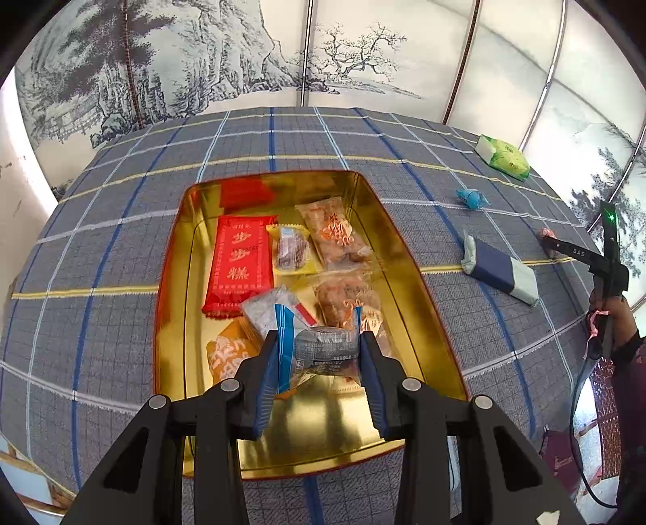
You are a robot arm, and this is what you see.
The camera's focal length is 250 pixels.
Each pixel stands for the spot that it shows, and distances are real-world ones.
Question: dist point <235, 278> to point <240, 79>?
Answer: Approximately 0.638 m

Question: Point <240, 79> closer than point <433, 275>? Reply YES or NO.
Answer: NO

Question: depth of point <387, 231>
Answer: Approximately 0.201 m

